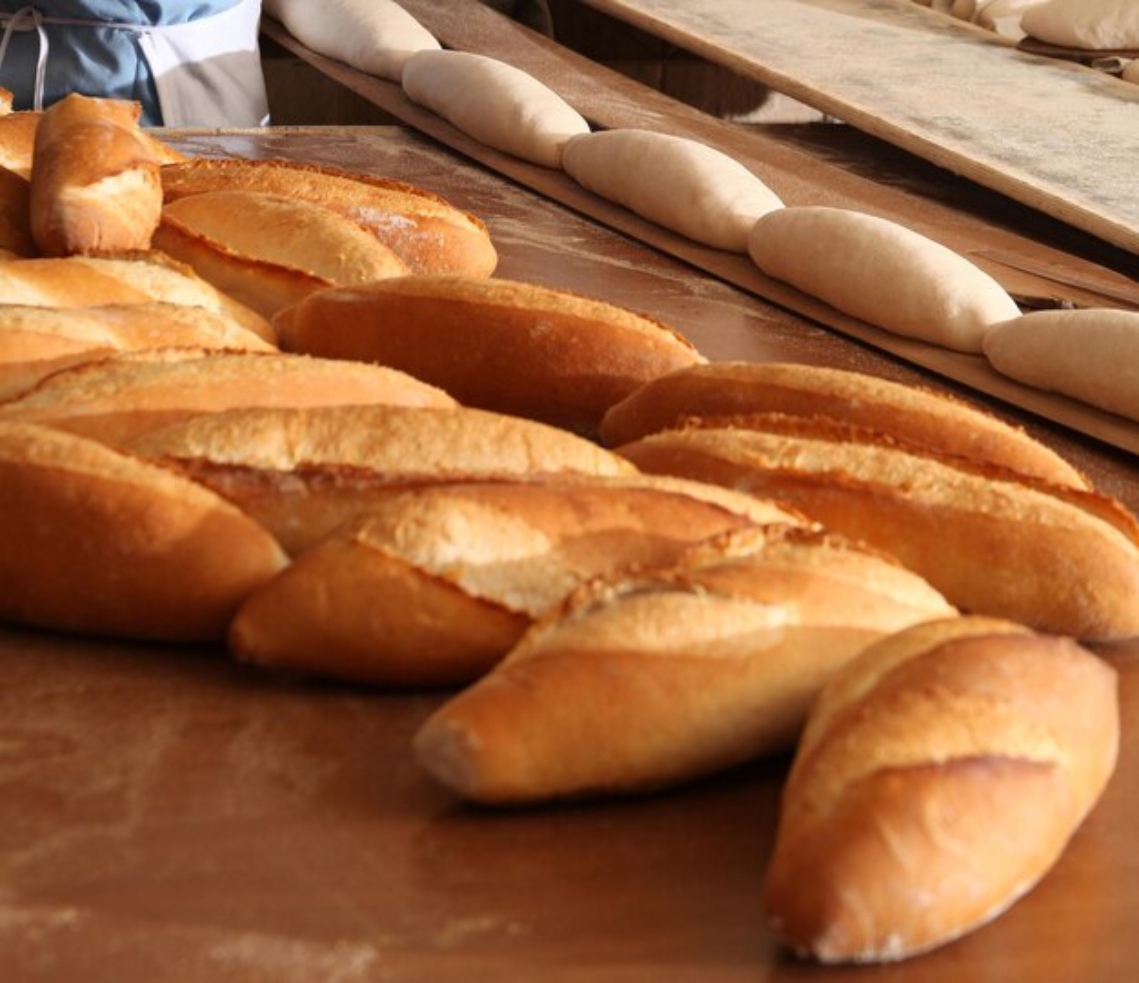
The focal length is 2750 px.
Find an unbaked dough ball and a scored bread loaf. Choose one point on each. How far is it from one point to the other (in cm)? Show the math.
Unbaked dough ball: pixel (879, 275), depth ≈ 213.9 cm
Scored bread loaf: pixel (470, 570), depth ≈ 135.5 cm
Gap across the image ≈ 35.6 cm
Depth gap = 213.9 - 135.5 = 78.4 cm
Straight-line distance = √(gap across the image² + depth gap²) = √(35.6² + 78.4²) = 86.1 cm
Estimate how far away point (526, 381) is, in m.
1.727
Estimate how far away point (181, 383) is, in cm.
150.1
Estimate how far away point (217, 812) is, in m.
1.265
